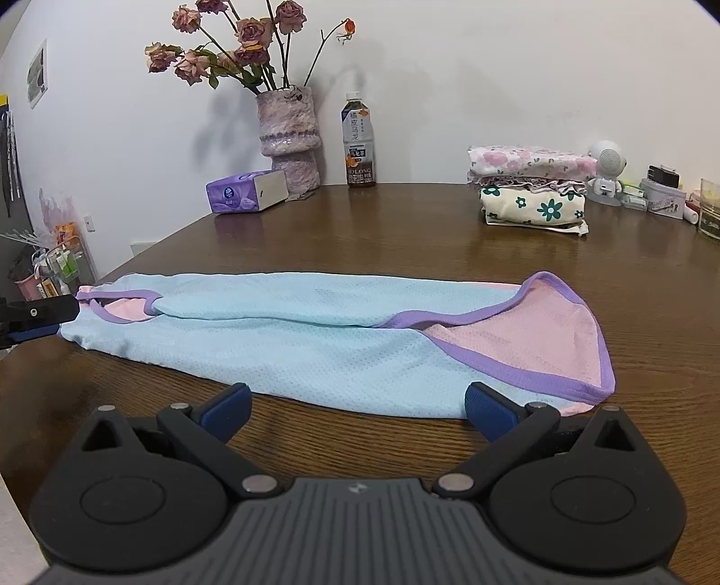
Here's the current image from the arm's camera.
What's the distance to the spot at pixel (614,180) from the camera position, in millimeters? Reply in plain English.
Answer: Along the camera's viewing axis, the spot at pixel (614,180) is 502 millimeters out.
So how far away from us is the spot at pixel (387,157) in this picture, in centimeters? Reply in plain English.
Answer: The spot at pixel (387,157) has a depth from the camera of 70.2 centimeters.
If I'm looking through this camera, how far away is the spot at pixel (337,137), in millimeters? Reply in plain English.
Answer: In this image, the depth of the spot at pixel (337,137) is roughly 712 millimeters.
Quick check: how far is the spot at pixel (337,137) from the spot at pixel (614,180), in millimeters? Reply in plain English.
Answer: The straight-line distance between the spot at pixel (337,137) and the spot at pixel (614,180) is 618 millimeters.
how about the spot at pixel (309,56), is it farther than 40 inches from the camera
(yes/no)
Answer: No
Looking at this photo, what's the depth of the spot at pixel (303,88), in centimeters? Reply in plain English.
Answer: Looking through the camera, the spot at pixel (303,88) is about 59.4 centimeters away.
